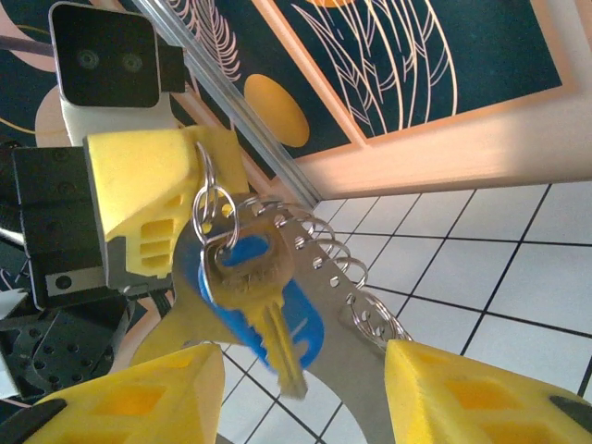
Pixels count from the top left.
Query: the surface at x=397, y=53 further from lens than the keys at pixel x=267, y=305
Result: yes
